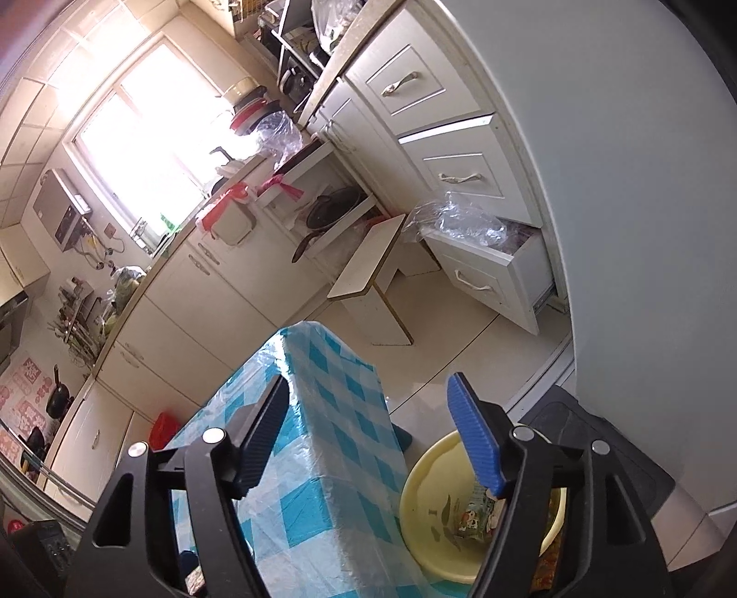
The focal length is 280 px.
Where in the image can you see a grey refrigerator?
(645, 184)

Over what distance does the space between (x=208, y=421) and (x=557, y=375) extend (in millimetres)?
725

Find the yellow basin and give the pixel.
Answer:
[442,515]

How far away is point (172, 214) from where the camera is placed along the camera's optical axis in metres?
1.442

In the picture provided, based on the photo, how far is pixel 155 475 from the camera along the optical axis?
0.182 feet

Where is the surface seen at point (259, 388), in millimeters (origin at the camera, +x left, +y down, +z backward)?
(163, 118, -391)

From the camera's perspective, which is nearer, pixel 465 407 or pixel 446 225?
pixel 465 407

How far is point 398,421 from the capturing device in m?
0.715

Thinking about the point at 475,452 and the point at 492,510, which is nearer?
the point at 475,452

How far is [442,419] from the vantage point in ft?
2.108

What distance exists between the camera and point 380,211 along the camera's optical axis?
111.5 cm

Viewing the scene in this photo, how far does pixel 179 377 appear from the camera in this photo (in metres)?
1.307

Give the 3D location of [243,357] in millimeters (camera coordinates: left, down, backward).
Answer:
(671, 263, -1408)

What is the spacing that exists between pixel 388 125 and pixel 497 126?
0.323 meters

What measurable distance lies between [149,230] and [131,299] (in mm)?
697

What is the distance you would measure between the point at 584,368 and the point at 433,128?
19.54 inches

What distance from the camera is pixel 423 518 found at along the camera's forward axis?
1.051 ft

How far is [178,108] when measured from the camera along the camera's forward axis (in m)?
1.187

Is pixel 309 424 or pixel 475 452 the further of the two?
pixel 309 424
